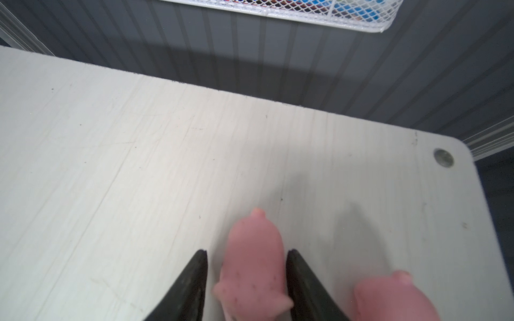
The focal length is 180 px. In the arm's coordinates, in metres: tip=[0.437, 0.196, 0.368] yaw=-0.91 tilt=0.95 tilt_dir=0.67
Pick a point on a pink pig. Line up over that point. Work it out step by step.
Pink pig: at (254, 250)
Where the gripper would land: (245, 259)
Gap right in the picture ≈ 0.005 m
Gap up in the picture ≈ 0.003 m
Picture right, in the arm's axes = (cos(yaw), sin(yaw)) = (cos(-0.91), sin(-0.91)) = (0.614, -0.790)
Picture up, in the arm's axes = (-sin(yaw), cos(yaw)) = (0.790, 0.614)
Move = gap right × picture right + gap up × picture up = 0.005 × (0.614, -0.790) + 0.003 × (0.790, 0.614) = (0.005, -0.002) m
New position = tip + move = (0.437, 0.196) + (0.005, -0.002) = (0.442, 0.194) m
Length of the move = √(0.005² + (-0.002)²) = 0.005 m
Lined up to begin with (within 0.02 m)? 0.005 < 0.02, so yes
